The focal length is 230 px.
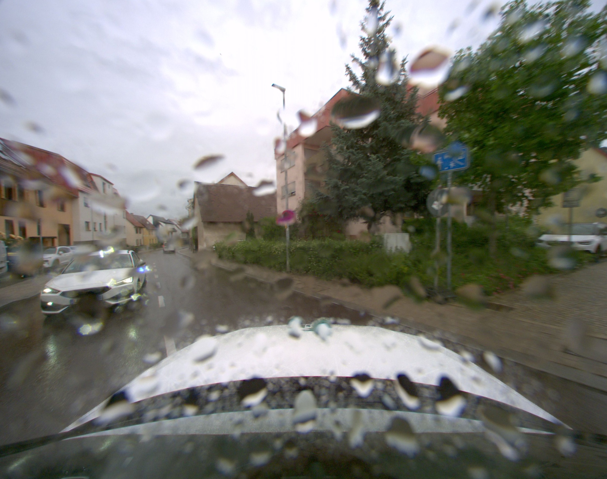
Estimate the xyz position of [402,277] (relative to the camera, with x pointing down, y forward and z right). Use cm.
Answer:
(104, 607, 253)

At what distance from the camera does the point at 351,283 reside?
7.13 metres

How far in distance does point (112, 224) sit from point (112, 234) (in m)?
1.54

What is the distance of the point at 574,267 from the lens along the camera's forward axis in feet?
24.9

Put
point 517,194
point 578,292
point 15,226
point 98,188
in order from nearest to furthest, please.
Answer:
point 578,292 < point 517,194 < point 15,226 < point 98,188

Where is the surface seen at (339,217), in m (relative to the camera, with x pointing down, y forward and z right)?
(-0.89, 10.13, 1.41)

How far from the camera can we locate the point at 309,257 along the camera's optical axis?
890 cm

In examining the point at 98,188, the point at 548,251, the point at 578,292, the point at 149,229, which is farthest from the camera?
the point at 149,229

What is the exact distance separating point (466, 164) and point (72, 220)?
116 ft

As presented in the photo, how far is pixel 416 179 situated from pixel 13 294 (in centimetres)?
1463

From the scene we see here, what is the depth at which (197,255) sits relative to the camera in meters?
27.3

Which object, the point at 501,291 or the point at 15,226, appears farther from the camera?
the point at 15,226

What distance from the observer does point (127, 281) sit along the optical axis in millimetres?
6030

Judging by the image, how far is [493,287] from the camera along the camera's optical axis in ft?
17.5

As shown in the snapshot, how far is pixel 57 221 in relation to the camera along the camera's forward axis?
22056mm

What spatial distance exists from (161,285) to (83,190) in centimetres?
2852

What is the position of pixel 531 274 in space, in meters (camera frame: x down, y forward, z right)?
(1.05, 6.62, 6.54)

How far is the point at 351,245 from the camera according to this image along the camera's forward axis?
25.1ft

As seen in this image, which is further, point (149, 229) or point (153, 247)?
point (149, 229)

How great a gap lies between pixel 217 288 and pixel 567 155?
1120 cm

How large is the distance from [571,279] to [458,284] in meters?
4.01

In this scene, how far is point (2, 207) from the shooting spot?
1501cm

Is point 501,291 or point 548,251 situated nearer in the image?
point 501,291
